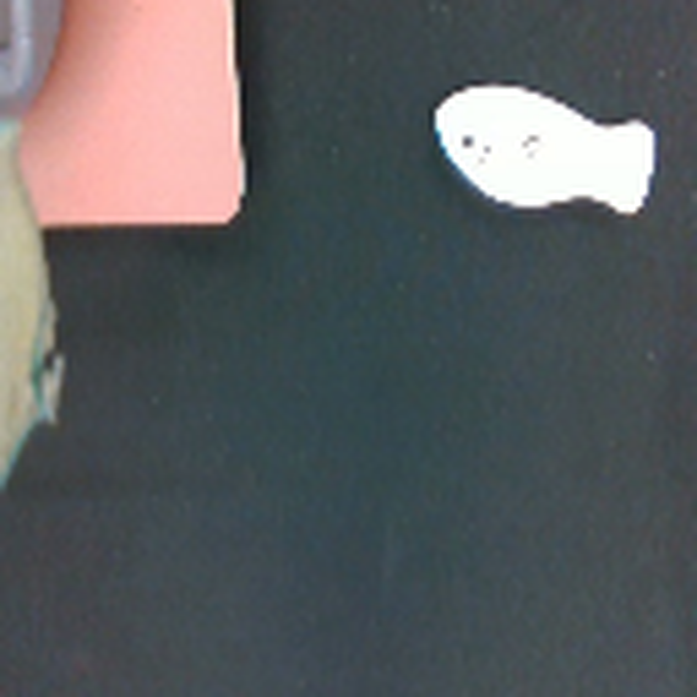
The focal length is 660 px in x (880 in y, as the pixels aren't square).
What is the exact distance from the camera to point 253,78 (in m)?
0.28

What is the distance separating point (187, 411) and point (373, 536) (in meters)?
0.11

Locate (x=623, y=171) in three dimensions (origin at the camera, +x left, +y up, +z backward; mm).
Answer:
(-120, 60, -292)

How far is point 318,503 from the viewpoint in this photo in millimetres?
345

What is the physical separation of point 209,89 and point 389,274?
0.340ft

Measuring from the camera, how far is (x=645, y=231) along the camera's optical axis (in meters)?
0.30

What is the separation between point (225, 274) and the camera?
0.31 meters

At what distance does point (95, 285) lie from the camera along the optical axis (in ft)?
1.00

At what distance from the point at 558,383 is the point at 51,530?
26.3 centimetres

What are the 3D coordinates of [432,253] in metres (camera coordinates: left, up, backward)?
(-0.039, 0.035, -0.305)

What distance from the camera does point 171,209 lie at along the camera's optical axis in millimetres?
260

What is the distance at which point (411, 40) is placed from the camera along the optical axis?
277mm

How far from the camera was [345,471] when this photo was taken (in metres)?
0.34

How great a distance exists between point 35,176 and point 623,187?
0.24m

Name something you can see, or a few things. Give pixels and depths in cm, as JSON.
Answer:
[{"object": "white fish", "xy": [547, 149], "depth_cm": 28.6}]
